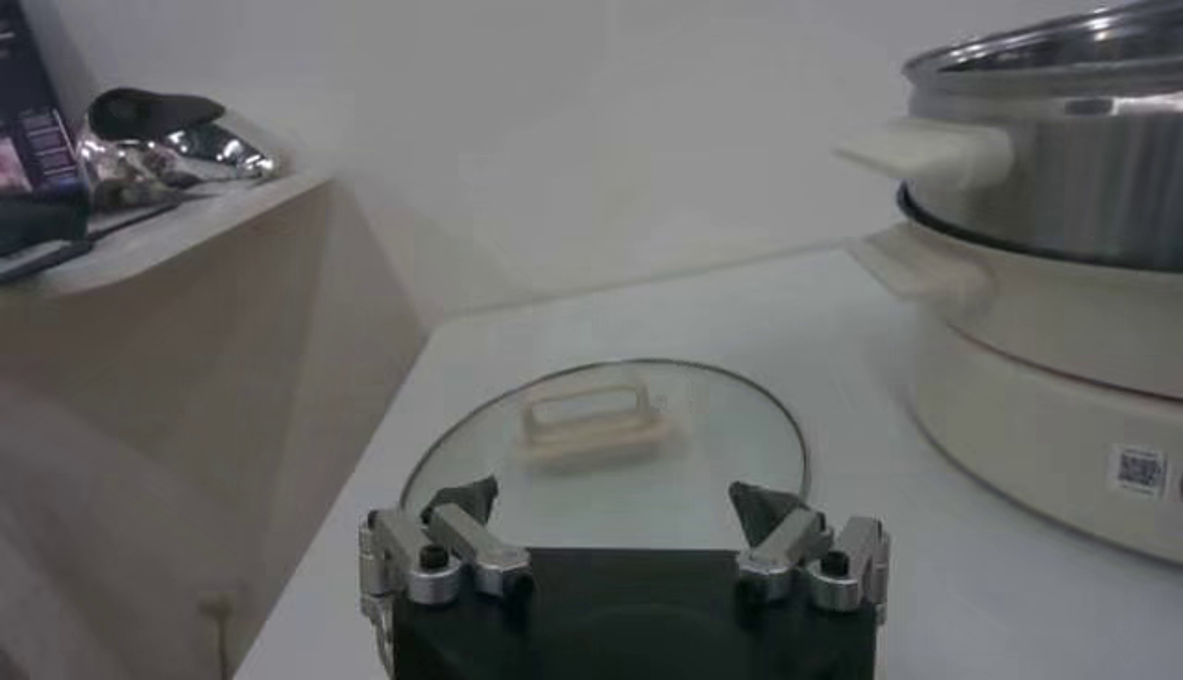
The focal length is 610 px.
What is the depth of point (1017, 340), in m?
0.282
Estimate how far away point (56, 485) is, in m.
0.879
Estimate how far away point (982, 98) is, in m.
0.254
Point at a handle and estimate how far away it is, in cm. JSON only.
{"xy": [926, 152], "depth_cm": 26.1}
